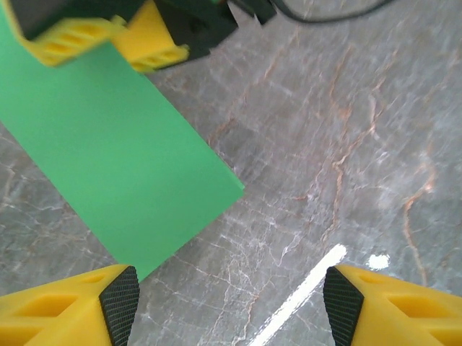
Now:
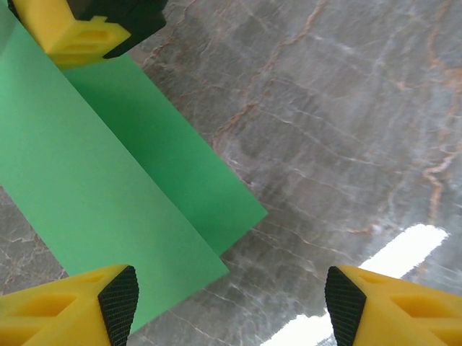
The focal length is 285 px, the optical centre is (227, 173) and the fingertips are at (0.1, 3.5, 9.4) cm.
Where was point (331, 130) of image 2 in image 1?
[281, 137]
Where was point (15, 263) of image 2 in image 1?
[44, 227]
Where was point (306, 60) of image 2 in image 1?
[265, 95]
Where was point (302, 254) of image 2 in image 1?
[267, 213]
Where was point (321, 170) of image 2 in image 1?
[277, 161]
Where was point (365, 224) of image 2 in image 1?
[303, 193]
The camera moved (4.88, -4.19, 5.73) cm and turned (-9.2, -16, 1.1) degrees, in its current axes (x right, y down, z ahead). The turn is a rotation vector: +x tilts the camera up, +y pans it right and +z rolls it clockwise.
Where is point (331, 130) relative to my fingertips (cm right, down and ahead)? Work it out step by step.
Match in image 1: (281, 137)
Lens distortion: small
Without the rotation = (281, 137) rotated by (9.2, 16, -1.1) degrees = (373, 81)
Disparity in y = 81 - 130 = -49 px
Pixels from centre = 81 - 173 = -92 px
Depth = (focal length * move down - pixels from centre * move ahead) / disparity = (285 * (-4.19) - (-92) * 5.73) / (-49) = (-1194.15 - (-527.16)) / (-49) = -666.99 / (-49) = 13.6 cm
Right of the camera = (x - centre x) * depth / focal length = (331 - 227) * 13.6 / 285 = 5.0 cm
Down from the camera = (y - centre y) * depth / focal length = (130 - 173) * 13.6 / 285 = -2.1 cm
From the fingertips = (right, down, depth) - fingertips = (5.0, -2.1, 13.6) - (0.1, 3.5, 9.4) = (4.9, -5.6, 4.2) cm
Between the fingers? no
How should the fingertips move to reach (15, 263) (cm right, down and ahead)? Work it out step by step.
Match in image 1: (44, 227)
Lens distortion: small
Without the rotation = (44, 227) rotated by (9.2, 16, -1.1) degrees = (144, 179)
Disparity in x = 144 - 15 = 129 px
Pixels from centre = 144 - 227 = -83 px
Depth = (focal length * move right - pixels from centre * move ahead) / disparity = (285 * 4.88 - (-83) * 5.73) / 129 = (1390.8 - (-475.59)) / 129 = 1866.39 / 129 = 14.5 cm
Right of the camera = (x - centre x) * depth / focal length = (15 - 227) * 14.5 / 285 = -10.8 cm
Down from the camera = (y - centre y) * depth / focal length = (263 - 173) * 14.5 / 285 = 4.6 cm
From the fingertips = (right, down, depth) - fingertips = (-10.8, 4.6, 14.5) - (0.1, 3.5, 9.4) = (-10.9, 1.1, 5.1) cm
Between the fingers? no
